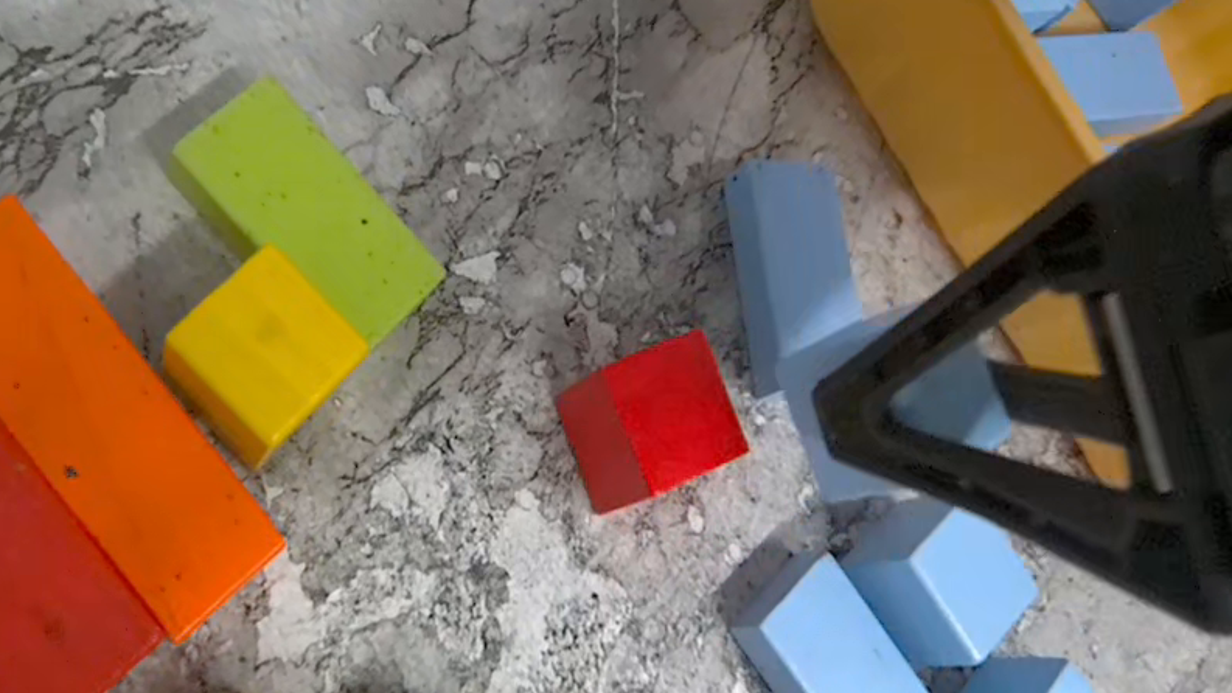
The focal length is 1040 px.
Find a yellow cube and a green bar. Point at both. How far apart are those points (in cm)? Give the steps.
Yellow cube: pixel (264, 351), depth ≈ 20.4 cm
Green bar: pixel (306, 204), depth ≈ 22.8 cm
Gap in the image plane ≈ 3.1 cm
Depth gap = 22.8 - 20.4 = 2.4 cm
Distance = sqrt(gap in the image plane^2 + depth gap^2) = sqrt(3.1^2 + 2.4^2) = 3.9 cm
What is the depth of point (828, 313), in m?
0.271
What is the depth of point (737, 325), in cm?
27.9
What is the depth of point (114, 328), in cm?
20.9
